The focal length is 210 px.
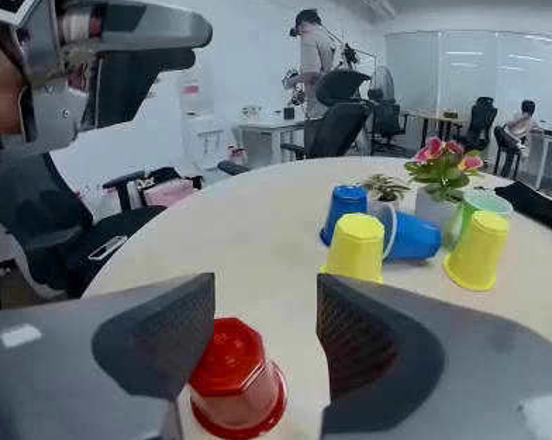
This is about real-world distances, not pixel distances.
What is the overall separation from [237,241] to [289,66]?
2.605m

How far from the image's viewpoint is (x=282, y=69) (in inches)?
81.68

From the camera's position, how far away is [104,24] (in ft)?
0.242

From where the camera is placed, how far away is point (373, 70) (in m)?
2.828

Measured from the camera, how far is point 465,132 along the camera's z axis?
2.771 meters

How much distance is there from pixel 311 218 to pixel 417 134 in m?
4.383

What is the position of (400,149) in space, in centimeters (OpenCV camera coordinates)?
(245.5, -127.6, 365.8)

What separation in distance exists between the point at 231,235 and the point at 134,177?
0.928 meters

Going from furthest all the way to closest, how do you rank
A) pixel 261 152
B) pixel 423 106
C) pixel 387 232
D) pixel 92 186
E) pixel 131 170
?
pixel 423 106 > pixel 261 152 > pixel 131 170 > pixel 92 186 > pixel 387 232

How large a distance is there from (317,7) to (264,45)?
4.355 feet

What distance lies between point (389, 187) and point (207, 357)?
32.9 centimetres

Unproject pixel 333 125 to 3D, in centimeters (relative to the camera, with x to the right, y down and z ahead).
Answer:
(20.3, -32.1, 67.5)

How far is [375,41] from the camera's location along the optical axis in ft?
10.520

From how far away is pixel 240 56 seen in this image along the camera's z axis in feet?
5.518

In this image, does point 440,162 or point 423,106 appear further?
point 423,106

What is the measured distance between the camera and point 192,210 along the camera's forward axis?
1.350 feet

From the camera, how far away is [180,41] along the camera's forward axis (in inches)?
4.23

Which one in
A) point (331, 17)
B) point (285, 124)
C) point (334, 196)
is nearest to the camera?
point (334, 196)

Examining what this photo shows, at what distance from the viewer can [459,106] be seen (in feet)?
9.112

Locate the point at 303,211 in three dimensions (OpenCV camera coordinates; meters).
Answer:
(0.052, -0.015, 0.401)

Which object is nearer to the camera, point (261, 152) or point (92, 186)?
point (92, 186)

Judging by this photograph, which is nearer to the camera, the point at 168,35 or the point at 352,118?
the point at 168,35

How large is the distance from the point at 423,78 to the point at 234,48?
12.030 ft
